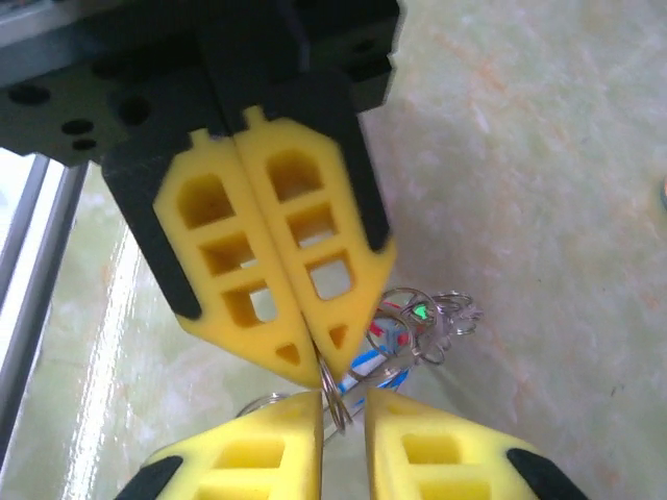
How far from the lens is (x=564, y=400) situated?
0.241 m

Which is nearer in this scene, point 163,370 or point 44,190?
point 163,370

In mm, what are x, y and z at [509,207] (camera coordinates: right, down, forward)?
(123, -30, 287)

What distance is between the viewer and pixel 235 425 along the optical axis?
0.245 feet

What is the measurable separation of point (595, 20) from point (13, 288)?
515mm

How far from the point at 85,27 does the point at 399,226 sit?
214 millimetres

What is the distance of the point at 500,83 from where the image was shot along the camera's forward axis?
332mm

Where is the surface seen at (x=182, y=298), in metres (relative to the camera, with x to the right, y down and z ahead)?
(-0.033, 0.010, 0.086)

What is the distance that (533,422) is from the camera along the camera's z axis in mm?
234

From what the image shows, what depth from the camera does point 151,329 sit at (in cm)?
22.1

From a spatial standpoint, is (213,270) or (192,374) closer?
(213,270)

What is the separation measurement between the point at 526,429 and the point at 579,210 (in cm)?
16.3

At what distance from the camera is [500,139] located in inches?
12.21

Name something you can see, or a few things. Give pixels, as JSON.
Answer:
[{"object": "keyring", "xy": [335, 386]}]

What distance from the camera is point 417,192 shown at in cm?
28.0

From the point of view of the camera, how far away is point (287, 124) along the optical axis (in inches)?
3.19

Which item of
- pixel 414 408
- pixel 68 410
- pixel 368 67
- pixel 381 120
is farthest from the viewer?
pixel 381 120

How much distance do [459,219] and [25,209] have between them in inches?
10.64
